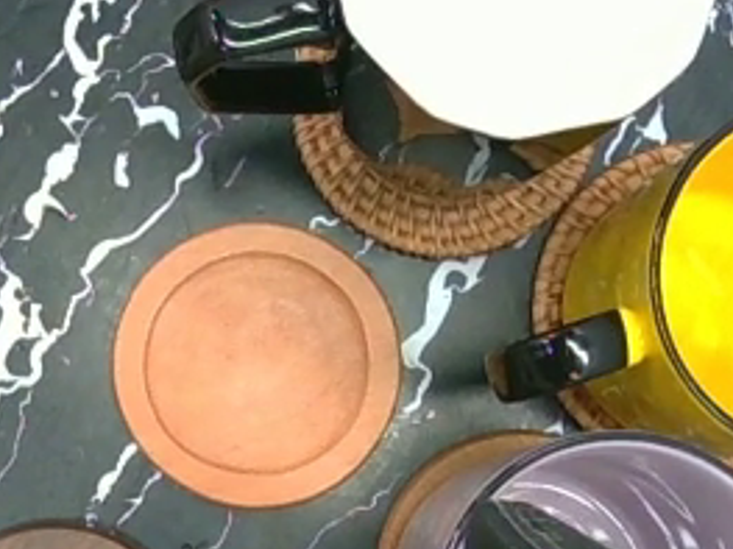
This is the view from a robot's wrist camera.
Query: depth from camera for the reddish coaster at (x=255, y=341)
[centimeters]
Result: 34 cm.
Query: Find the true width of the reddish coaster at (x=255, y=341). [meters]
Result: 0.09 m.
